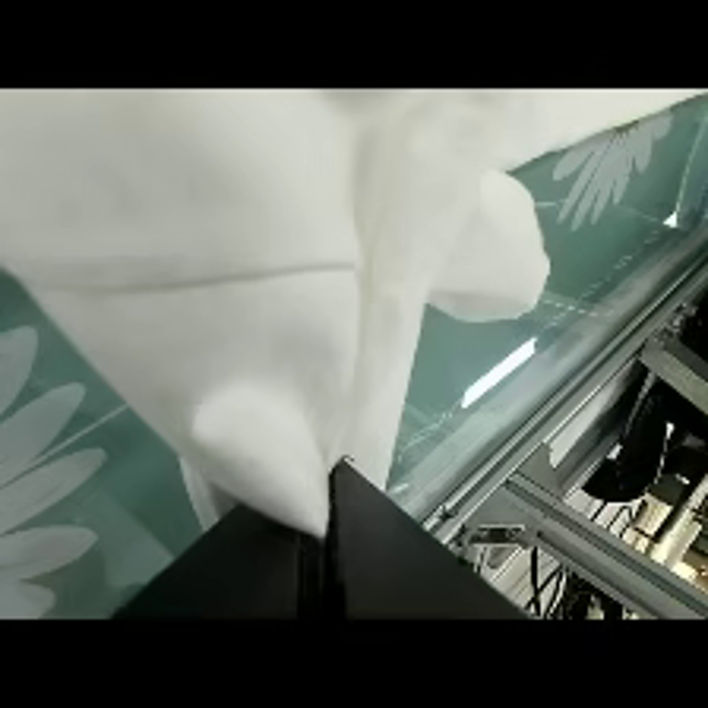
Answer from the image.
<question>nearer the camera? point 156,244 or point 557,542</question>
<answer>Point 156,244</answer>
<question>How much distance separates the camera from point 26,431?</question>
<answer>~16 cm</answer>
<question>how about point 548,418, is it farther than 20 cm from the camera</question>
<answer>Yes</answer>
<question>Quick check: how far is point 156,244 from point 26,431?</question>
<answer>~5 cm</answer>
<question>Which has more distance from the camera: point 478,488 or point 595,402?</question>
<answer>Point 595,402</answer>
